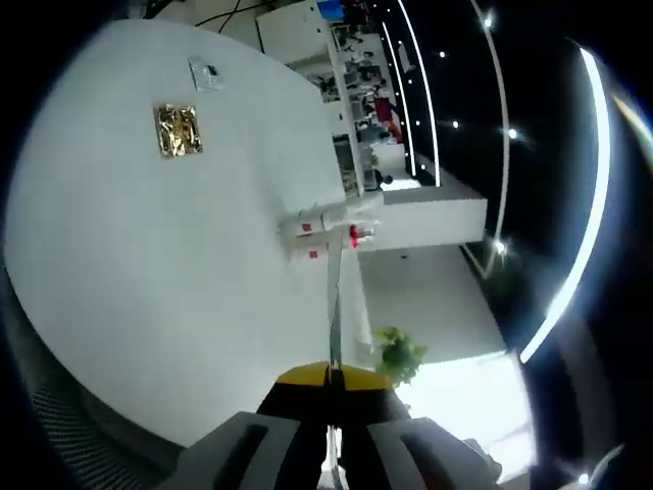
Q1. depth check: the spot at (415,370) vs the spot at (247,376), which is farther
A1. The spot at (415,370) is further away.

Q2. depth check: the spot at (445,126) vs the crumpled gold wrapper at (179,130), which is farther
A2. The spot at (445,126) is further away.

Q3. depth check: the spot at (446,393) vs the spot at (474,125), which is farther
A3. The spot at (474,125) is further away.

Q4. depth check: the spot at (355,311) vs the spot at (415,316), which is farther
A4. The spot at (415,316) is further away.

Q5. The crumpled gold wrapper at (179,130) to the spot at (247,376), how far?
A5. The distance is about 0.30 m.

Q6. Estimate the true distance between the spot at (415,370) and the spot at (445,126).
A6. I'd say 4.61 m.

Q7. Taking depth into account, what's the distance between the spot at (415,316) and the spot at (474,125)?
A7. They're about 3.31 m apart.

